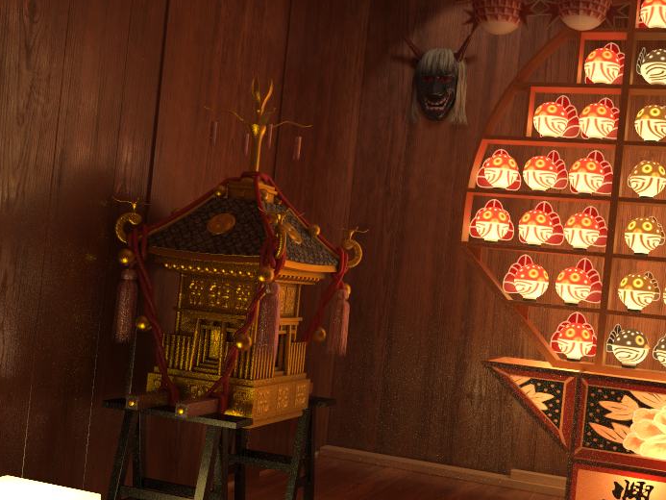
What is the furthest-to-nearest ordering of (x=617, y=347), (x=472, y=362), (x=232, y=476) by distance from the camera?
1. (x=472, y=362)
2. (x=232, y=476)
3. (x=617, y=347)

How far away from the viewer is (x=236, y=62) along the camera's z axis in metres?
3.31

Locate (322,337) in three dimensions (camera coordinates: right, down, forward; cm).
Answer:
(-4, 31, 299)

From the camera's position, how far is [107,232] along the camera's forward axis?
272 cm

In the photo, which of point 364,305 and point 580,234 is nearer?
point 580,234

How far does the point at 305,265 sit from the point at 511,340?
1.60m

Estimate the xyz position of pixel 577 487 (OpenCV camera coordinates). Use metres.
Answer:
(0.91, 0.89, 3.07)

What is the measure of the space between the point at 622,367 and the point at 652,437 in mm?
308

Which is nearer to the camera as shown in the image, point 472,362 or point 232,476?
point 232,476

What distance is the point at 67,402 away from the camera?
2.61 metres

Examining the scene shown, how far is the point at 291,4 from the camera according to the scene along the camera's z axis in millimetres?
3642

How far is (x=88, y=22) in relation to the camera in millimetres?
2583

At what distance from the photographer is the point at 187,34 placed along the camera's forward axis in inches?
118

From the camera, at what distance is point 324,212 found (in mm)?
4094

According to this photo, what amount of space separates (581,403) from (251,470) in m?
1.43

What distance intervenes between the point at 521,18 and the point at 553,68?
0.85 meters

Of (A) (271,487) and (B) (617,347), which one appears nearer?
(B) (617,347)

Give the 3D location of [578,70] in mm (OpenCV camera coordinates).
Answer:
(971, -713, 3315)

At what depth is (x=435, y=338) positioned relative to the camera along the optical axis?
4.12 m

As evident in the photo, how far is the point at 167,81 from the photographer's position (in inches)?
115

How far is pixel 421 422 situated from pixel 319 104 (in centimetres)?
160

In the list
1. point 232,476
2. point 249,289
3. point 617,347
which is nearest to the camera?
point 249,289

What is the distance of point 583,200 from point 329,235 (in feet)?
4.37
